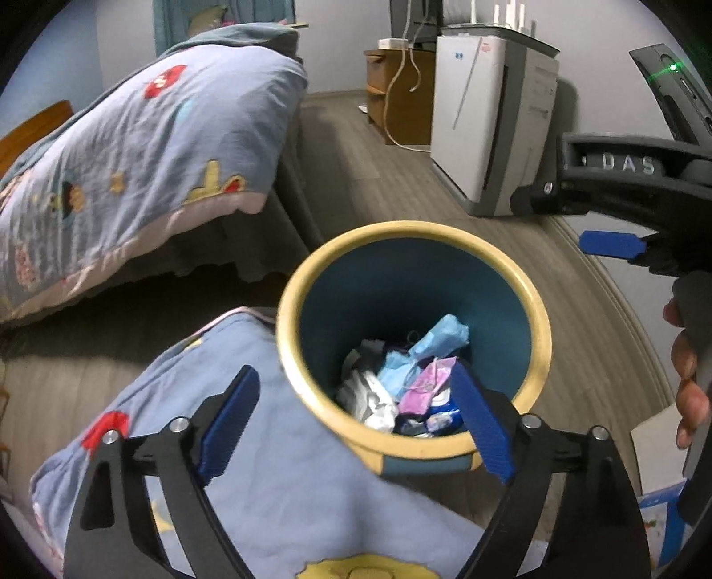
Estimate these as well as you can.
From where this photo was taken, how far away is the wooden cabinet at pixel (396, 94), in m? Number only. 0.980
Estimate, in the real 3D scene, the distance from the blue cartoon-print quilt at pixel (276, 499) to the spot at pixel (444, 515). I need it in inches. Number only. 5.2
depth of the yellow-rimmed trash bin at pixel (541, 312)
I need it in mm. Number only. 229
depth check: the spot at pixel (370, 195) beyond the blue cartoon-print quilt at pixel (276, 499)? Yes.
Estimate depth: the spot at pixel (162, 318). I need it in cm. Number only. 56.2
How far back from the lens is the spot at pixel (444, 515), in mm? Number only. 157
